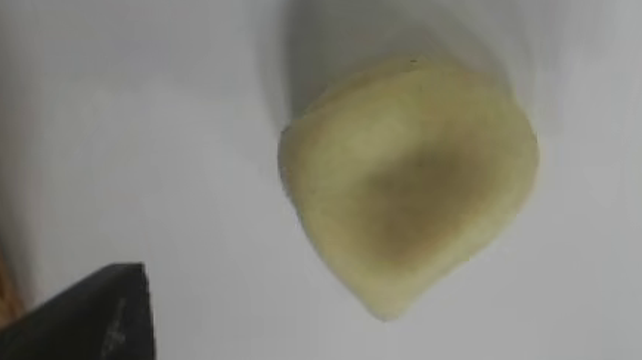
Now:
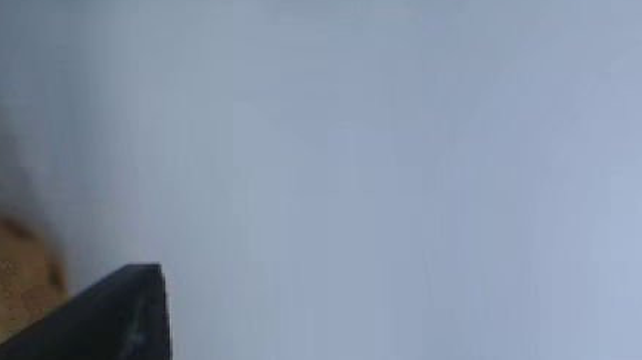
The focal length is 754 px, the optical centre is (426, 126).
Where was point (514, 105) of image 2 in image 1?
out of view
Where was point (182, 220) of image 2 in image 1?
out of view
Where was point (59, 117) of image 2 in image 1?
out of view
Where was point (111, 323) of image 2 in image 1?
on the gripper
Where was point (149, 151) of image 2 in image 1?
out of view
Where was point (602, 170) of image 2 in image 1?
out of view
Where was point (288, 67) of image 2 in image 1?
out of view
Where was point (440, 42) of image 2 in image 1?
out of view
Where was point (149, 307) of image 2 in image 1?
on the gripper
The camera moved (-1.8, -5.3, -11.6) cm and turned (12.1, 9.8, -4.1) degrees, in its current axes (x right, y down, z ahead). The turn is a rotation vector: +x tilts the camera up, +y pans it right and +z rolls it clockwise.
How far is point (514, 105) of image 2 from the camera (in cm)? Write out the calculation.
Match in image 1: out of view, so can't triangulate
Depth ≈ 29.4 cm
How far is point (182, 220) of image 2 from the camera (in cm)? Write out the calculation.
Match in image 1: out of view, so can't triangulate
Depth ≈ 29.3 cm
